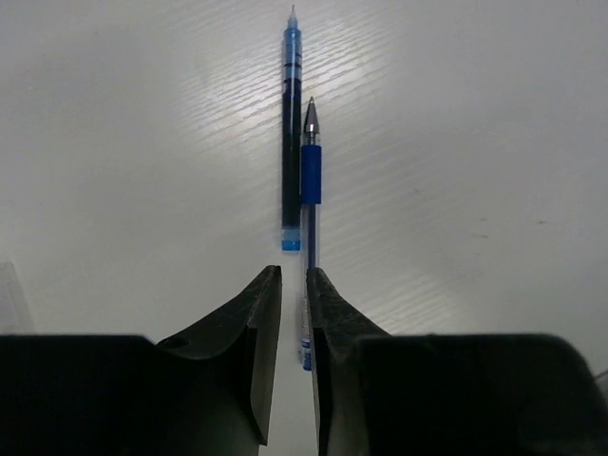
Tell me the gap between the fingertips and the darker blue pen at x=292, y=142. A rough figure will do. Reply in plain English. Roughly 3in.
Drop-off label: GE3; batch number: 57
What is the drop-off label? GE3
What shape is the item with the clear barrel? Long and thin, with a pointed tip
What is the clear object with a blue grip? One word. Pen
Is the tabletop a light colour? Yes, it is
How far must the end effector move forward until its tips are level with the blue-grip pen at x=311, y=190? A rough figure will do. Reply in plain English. That'd be 2in.
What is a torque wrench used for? It tightens bolts or nuts to a set torque.
